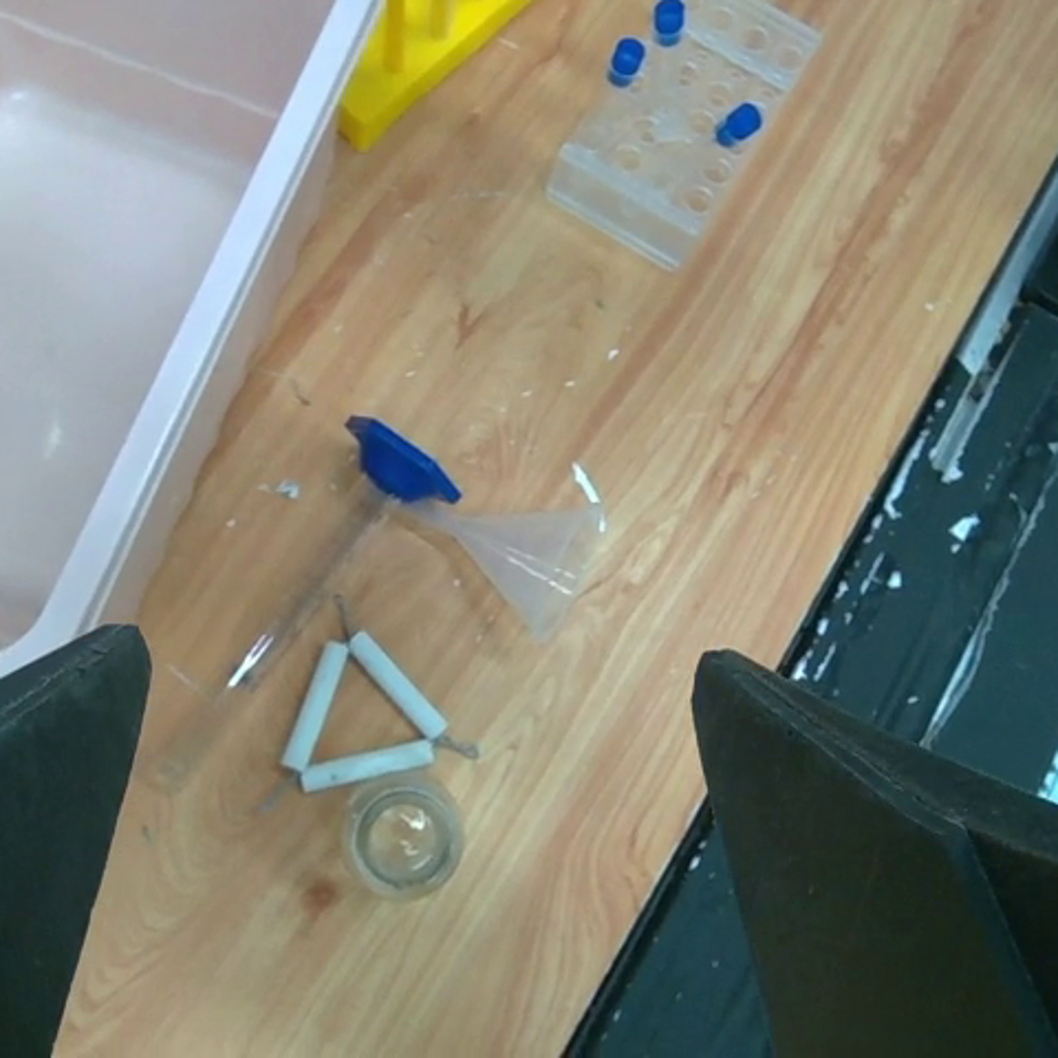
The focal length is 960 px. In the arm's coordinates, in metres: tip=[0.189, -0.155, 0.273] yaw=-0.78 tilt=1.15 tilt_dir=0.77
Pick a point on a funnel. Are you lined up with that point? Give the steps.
Funnel: at (530, 549)
Spot straight below the gripper: (397, 748)
Offset right in the image: about 0.057 m
Offset up in the image: about 0.089 m
Image right, in the arm's axes = (cos(yaw), sin(yaw)) = (cos(-0.78), sin(-0.78)) = (0.711, -0.703)
Image up, in the arm's axes = (-sin(yaw), cos(yaw)) = (0.703, 0.711)
Move = offset right * image right + offset up * image up = 0.057 * (0.711, -0.703) + 0.089 * (0.703, 0.711) = (0.103, 0.023) m
Goal = tip + move = (0.189, -0.155) + (0.103, 0.023) = (0.292, -0.132) m
Distance to move = sqrt(0.103^2 + 0.023^2) = 0.106 m
Lined up (within 0.02 m)? 0.106 >= 0.02, so no
